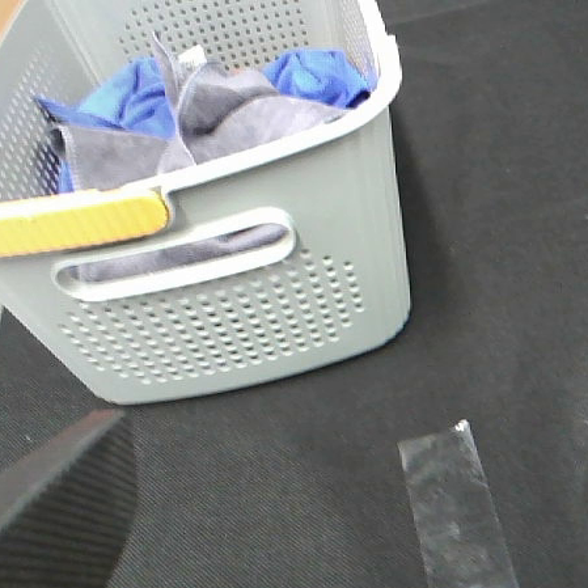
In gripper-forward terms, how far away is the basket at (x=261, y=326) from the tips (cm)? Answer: About 24.7 centimeters along the axis.
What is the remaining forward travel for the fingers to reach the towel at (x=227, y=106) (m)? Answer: Something like 0.372 meters.
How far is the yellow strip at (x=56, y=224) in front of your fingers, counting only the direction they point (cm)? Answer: 18.0 centimeters or so.
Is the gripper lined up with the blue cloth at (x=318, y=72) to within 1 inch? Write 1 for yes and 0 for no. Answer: 0
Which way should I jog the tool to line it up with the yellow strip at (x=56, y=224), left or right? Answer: Left, that's it.
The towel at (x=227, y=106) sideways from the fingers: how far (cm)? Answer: That's 9.0 centimeters to the left.
